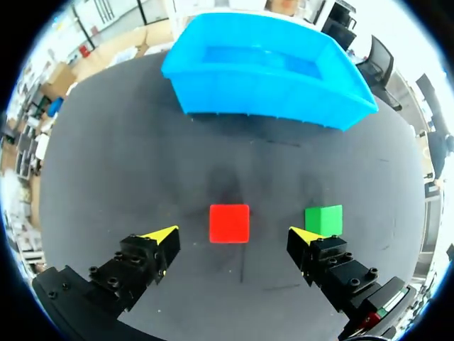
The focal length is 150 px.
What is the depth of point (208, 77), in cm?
10.3
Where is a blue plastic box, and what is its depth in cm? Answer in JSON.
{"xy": [235, 81], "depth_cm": 10.7}
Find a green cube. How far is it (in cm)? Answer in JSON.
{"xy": [323, 220], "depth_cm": 11.3}
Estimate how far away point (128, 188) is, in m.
0.132
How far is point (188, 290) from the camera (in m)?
0.116
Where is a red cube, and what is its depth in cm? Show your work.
Location: (229, 219)
Opposite edges: (209, 224), (248, 224)
Size in the image = 248 - 209 = 39 px
Actual size ~ 2.9 cm
Depth = focal length * actual size / size in the image = 150 * 2.9 / 39 = 11.2 cm
